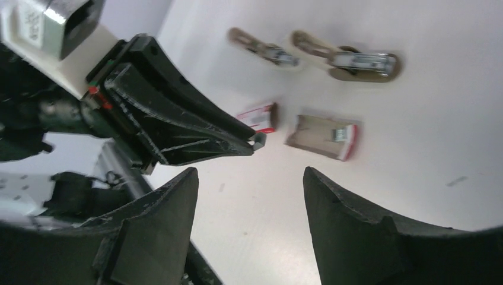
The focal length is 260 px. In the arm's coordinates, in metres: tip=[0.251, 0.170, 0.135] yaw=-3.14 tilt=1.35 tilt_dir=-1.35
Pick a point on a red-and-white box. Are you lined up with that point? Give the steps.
Red-and-white box: at (259, 118)
Spot straight below the gripper: (348, 197)
Offset right in the picture ≈ -0.093 m
Offset up in the picture ≈ 0.107 m
Picture right, in the arm's axes = (cos(yaw), sin(yaw)) = (cos(-3.14), sin(-3.14)) = (-1.000, -0.002)
Picture up, in the arm's axes = (-sin(yaw), cos(yaw)) = (0.002, -1.000)
Move = offset right * picture right + offset up * picture up = -0.093 * (-1.000, -0.002) + 0.107 * (0.002, -1.000) = (0.093, -0.107) m
New position = tip + move = (0.251, 0.170) + (0.093, -0.107) = (0.344, 0.063) m
Length of the move = sqrt(0.093^2 + (-0.107)^2) = 0.142 m
Lined up (within 0.02 m)? 0.142 >= 0.02, so no
